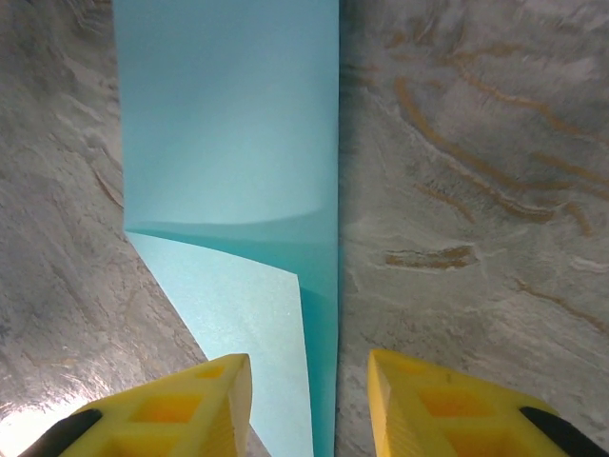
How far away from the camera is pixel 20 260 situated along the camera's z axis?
198 mm

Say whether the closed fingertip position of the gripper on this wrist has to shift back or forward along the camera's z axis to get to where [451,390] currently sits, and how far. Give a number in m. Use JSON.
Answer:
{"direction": "back", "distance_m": 0.023}

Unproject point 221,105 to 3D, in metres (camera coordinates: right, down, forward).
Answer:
(-0.030, -0.043, 0.130)

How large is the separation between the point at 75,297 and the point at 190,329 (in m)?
0.075

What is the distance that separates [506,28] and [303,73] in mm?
56

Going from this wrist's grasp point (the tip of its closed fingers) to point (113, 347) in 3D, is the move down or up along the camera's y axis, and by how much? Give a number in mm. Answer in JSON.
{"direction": "down", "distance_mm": 19}

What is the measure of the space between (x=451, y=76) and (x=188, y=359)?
13.5 cm

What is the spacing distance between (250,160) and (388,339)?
7.3 centimetres

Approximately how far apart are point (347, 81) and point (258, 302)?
77 mm

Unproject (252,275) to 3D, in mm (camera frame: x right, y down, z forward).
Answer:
(-18, 16, 129)

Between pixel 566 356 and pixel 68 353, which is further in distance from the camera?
pixel 68 353

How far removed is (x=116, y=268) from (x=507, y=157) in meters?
0.156

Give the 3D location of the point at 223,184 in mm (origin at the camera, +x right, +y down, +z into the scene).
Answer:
(-29, -16, 132)

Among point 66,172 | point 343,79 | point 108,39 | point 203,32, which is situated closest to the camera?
point 343,79

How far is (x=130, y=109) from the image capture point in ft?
0.493

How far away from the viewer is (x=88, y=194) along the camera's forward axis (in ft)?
0.549

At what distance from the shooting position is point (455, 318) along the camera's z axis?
101 millimetres

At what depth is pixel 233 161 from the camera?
130 millimetres

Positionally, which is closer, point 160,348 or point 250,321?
point 250,321

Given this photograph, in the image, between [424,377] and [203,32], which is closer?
[424,377]

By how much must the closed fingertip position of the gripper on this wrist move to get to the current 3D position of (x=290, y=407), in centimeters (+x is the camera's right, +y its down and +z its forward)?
(-0.6, 2.6, 3.3)

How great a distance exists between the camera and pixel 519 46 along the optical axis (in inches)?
3.50

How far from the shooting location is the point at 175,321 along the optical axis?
0.491ft

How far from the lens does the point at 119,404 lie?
2.62 inches

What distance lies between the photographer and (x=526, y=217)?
0.092m

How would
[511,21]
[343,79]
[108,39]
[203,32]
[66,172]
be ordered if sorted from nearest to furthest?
[511,21]
[343,79]
[203,32]
[108,39]
[66,172]

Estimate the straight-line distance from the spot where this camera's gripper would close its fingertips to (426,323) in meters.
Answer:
0.036
